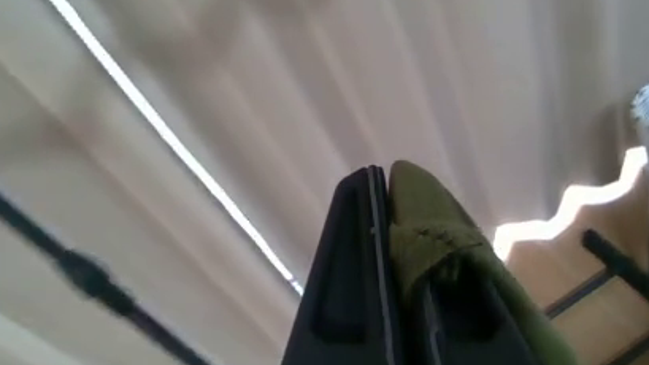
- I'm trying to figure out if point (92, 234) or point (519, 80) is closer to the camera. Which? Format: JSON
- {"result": "point (92, 234)"}
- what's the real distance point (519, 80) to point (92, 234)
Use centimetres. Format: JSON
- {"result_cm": 76.6}
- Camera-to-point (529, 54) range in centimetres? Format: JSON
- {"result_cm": 91.5}
